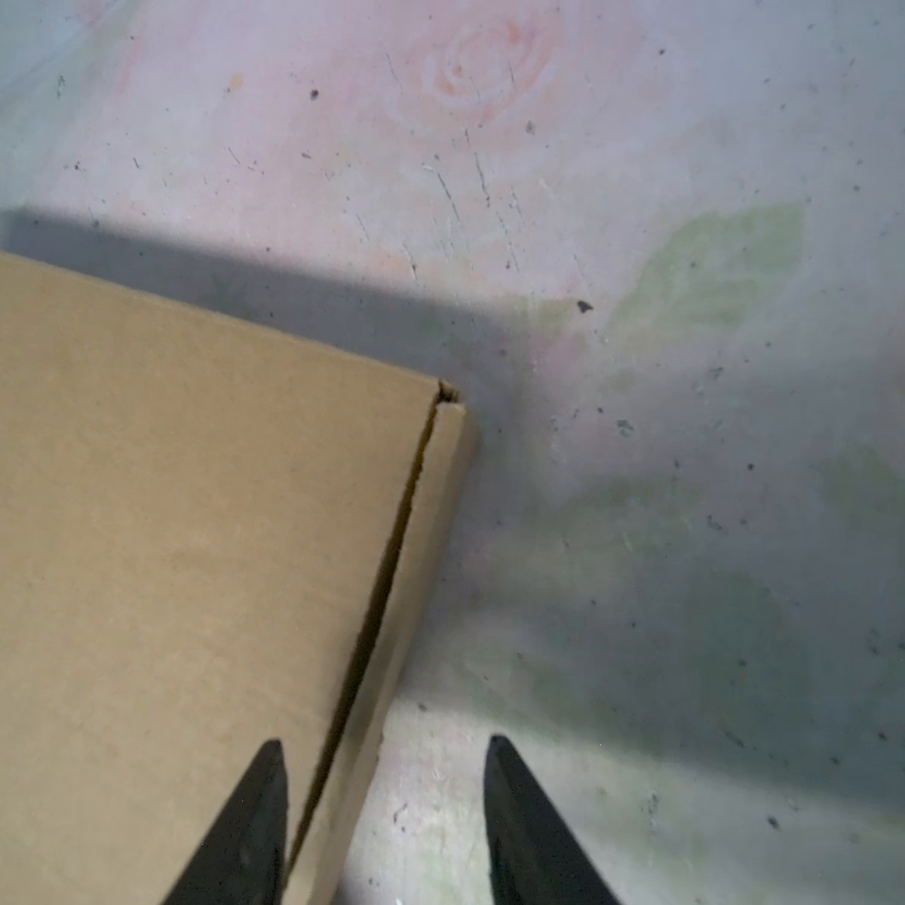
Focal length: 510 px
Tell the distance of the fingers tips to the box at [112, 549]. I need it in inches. 3.3 inches
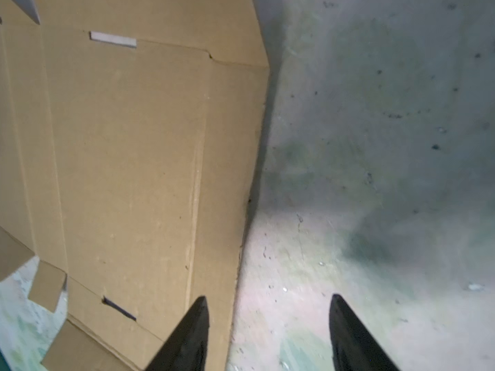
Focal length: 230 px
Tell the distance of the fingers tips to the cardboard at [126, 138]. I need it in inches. 5.0 inches
